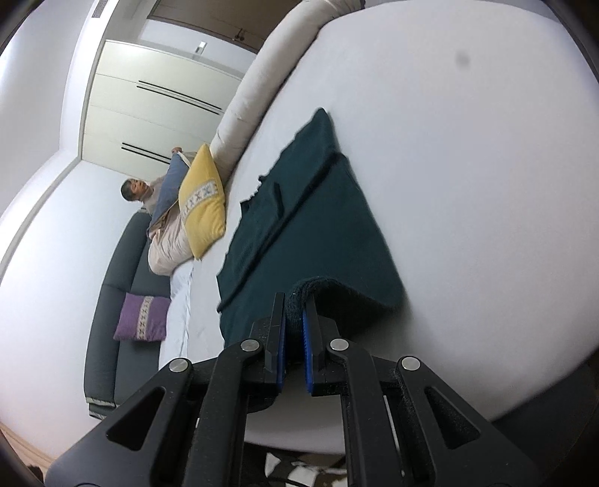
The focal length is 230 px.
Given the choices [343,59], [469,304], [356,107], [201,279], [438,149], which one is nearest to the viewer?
[469,304]

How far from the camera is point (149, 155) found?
2.47 metres

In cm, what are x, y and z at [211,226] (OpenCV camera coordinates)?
(-36.1, -8.1, 91.3)

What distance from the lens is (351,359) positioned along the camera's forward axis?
69 mm

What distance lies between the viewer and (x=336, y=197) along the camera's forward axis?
0.32 m

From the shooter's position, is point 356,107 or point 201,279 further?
point 201,279

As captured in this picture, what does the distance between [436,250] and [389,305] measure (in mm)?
67

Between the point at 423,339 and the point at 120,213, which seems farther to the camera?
the point at 120,213

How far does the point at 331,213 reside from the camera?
0.32 meters

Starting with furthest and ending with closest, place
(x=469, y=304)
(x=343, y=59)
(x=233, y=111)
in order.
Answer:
1. (x=233, y=111)
2. (x=343, y=59)
3. (x=469, y=304)

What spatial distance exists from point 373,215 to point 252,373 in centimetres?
22.8

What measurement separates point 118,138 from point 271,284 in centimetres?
328.9

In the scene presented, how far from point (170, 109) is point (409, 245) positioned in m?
2.99

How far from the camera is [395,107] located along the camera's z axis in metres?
0.26

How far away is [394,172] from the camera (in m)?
0.24

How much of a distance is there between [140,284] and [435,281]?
7.845ft

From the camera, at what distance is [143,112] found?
2.02 m

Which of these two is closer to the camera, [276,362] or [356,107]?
[276,362]

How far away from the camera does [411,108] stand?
234 millimetres

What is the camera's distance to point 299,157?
0.45 meters

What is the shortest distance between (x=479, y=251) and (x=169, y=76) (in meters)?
3.01

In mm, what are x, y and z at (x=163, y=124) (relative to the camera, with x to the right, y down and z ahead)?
(-1668, -1501, 2221)

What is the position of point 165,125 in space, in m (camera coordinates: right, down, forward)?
(-1.642, -1.488, 2.241)
